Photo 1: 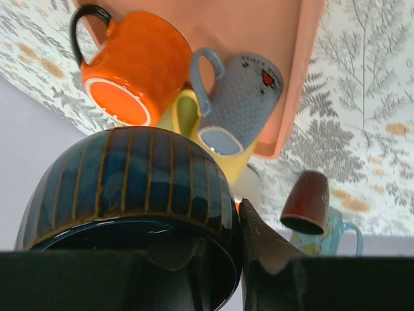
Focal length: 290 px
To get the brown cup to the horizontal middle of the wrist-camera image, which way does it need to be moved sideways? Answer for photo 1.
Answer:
left
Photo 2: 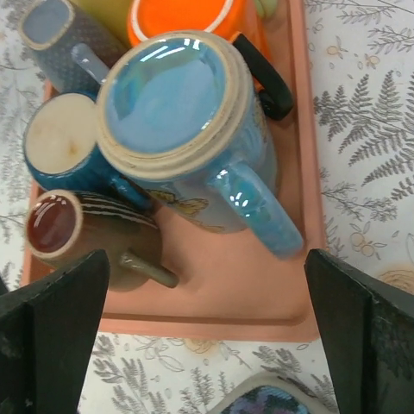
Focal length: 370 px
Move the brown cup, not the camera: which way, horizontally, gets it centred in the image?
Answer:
right
